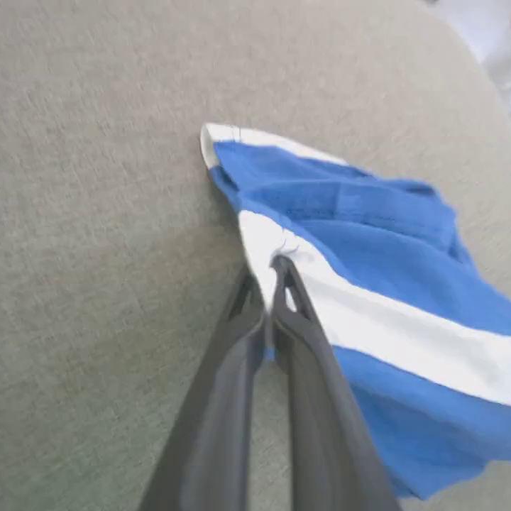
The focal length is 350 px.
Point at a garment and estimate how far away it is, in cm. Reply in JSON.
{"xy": [443, 352], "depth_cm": 15.6}
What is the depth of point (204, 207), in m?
0.17
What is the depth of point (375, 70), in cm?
28.7
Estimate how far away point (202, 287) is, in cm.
15.5
